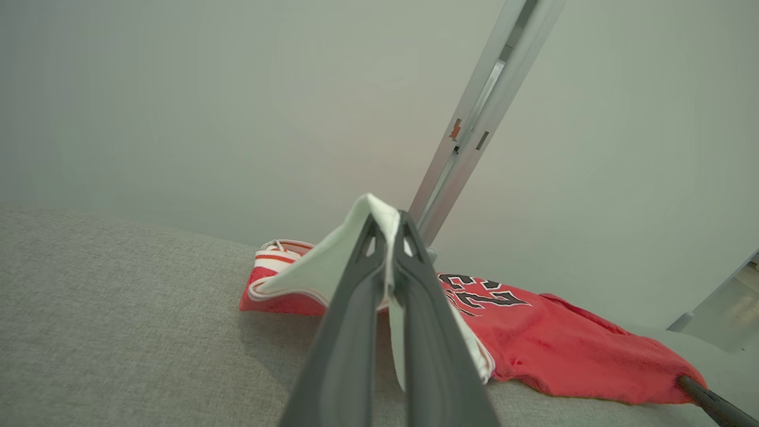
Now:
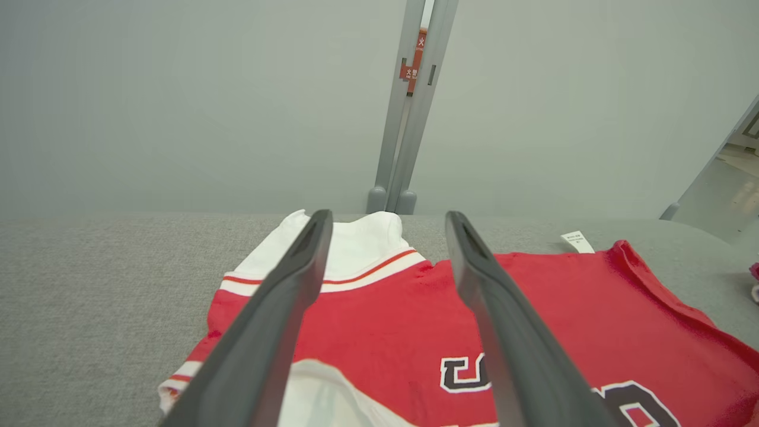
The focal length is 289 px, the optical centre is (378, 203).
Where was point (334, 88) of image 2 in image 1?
[383, 132]
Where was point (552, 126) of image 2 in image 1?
[587, 213]
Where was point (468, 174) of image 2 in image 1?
[494, 243]
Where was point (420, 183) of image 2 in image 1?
[443, 242]
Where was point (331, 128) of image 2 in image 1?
[369, 169]
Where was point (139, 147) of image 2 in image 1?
[171, 145]
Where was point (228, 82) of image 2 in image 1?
[281, 104]
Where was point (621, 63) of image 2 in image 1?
[665, 166]
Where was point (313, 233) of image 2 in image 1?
on the gripper
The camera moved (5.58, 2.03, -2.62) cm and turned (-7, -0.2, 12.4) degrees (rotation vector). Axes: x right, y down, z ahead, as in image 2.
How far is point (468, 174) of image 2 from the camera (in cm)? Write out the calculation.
In image 1: (494, 243)
Lens distortion: small
With the camera's turn undone = (494, 243) rotated by (7, 0.2, -12.4) degrees = (497, 182)
Disparity in x = 497 − 468 = 29 px
Pixels from centre = 497 − 378 = 119 px
Depth = (focal length × move right − pixels from centre × move ahead) ÷ disparity = (289 × 5.58 − 119 × (-2.62)) ÷ 29 = (1612.62 − (-311.78)) ÷ 29 = 1924.4 ÷ 29 = 66.4 cm
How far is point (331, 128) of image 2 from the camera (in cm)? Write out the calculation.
In image 1: (369, 169)
Lens distortion: small
With the camera's turn undone = (369, 169) rotated by (7, 0.2, -12.4) degrees = (359, 135)
Disparity in x = 359 − 331 = 28 px
Pixels from centre = 359 − 378 = -19 px
Depth = (focal length × move right − pixels from centre × move ahead) ÷ disparity = (289 × 5.58 − (-19) × (-2.62)) ÷ 28 = (1612.62 − 49.78) ÷ 28 = 1562.84 ÷ 28 = 55.8 cm
